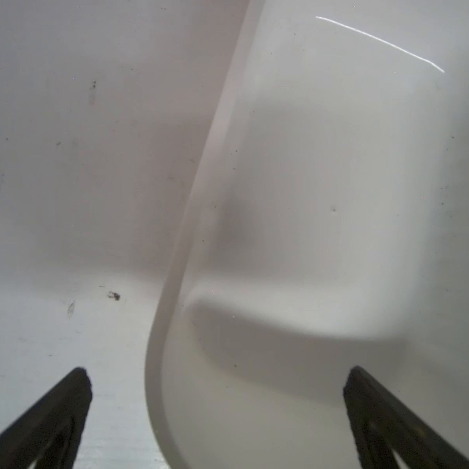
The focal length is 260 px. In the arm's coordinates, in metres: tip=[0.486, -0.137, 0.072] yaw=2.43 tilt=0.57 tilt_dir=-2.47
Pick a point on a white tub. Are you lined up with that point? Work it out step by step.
White tub: at (329, 204)
Where the gripper would land: (202, 335)
Error right in the picture ≈ 0.076 m
Error up in the picture ≈ 0.070 m
Picture right, in the arm's axes = (cos(yaw), sin(yaw)) = (cos(2.43), sin(2.43)) = (-0.757, 0.653)
Picture up, in the arm's axes = (-sin(yaw), cos(yaw)) = (-0.653, -0.757)
Move = error right × picture right + error up × picture up = 0.076 × (-0.757, 0.653) + 0.070 × (-0.653, -0.757) = (-0.103, -0.003) m
New position = tip + move = (0.486, -0.137) + (-0.103, -0.003) = (0.383, -0.140) m
Length of the move = √((-0.103)² + (-0.003)²) = 0.103 m
Lined up (within 0.02 m)? 0.103 ≥ 0.02, so no
